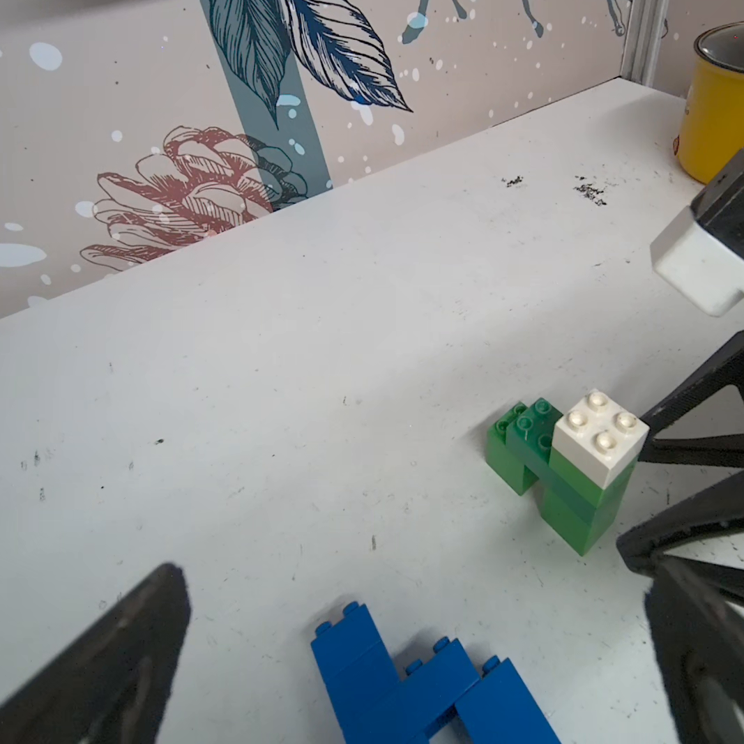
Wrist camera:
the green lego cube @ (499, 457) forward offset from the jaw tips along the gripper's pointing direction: 17.3 cm
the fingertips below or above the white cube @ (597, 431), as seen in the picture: below
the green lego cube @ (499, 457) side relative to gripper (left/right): right
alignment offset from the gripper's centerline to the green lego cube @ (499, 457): right: 5.5 cm, then down: 12.9 cm
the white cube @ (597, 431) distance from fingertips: 16.0 cm
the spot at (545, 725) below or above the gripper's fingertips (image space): below
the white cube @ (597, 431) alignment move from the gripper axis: right: 8.9 cm, then down: 6.3 cm
